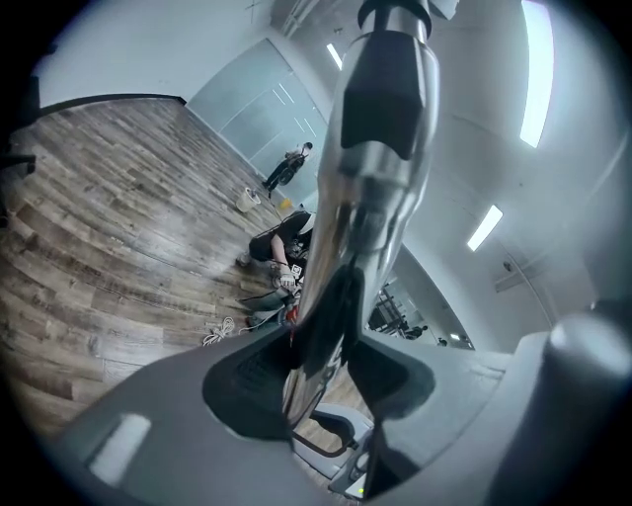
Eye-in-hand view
The distance from the camera to point (236, 138) comes out to 2.88 meters.
From point (264, 369) to point (287, 206) it is 3.91 meters.
Of point (185, 236) and point (287, 206), the one in front from the camera's view is point (185, 236).
From the look of it, point (269, 248) is 1.10 meters from the camera.
